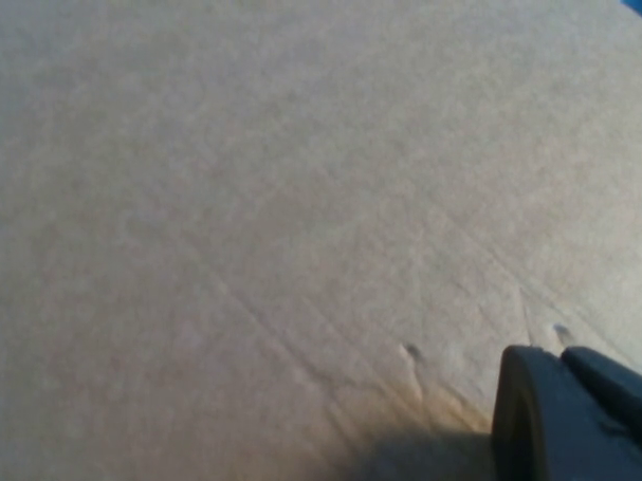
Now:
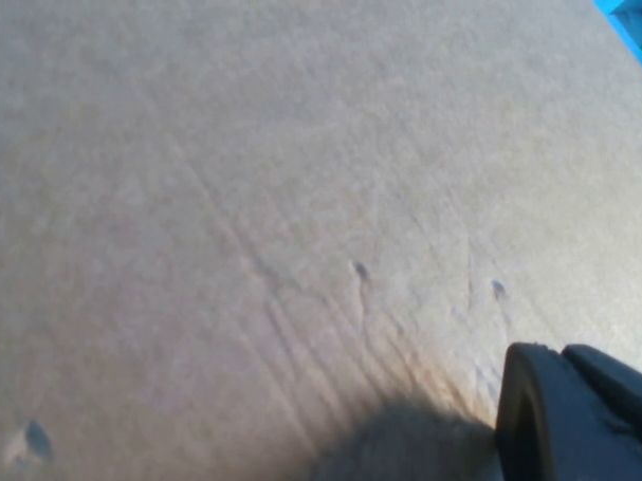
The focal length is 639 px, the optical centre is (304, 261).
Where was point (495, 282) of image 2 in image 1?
[557, 326]
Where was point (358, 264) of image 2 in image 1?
[408, 346]
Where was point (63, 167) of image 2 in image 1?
[128, 331]
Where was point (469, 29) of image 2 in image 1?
[483, 76]
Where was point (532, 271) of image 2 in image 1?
[596, 304]
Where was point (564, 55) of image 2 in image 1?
[592, 67]
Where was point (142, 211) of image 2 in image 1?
[199, 352]
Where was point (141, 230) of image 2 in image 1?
[201, 370]
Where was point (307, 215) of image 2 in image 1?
[350, 311]
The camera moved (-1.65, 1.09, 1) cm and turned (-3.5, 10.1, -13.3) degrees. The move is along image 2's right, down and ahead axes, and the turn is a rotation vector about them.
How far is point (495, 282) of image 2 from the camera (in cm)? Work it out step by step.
Match in image 1: (557, 326)
Lens distortion: small
With the camera's turn undone = (557, 326) rotated by (3.5, -10.1, 13.3) degrees = (418, 325)
Shift in x = 418 - 495 = -77 px
Pixels from centre = 418 - 304 = 114 px
Depth = (focal length * move right - pixels from centre * move ahead) / shift = (639 * (-1.65) - 114 * 1) / (-77) = (-1054.35 - 114) / (-77) = -1168.35 / (-77) = 15.2 cm
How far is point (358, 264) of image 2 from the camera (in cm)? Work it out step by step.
Match in image 1: (408, 346)
Lens distortion: small
With the camera's turn undone = (408, 346) rotated by (3.5, -10.1, 13.3) degrees = (278, 314)
Shift in x = 278 - 358 = -80 px
Pixels from centre = 278 - 304 = -26 px
Depth = (focal length * move right - pixels from centre * move ahead) / shift = (639 * (-1.65) - (-26) * 1) / (-80) = (-1054.35 - (-26)) / (-80) = -1028.35 / (-80) = 12.9 cm
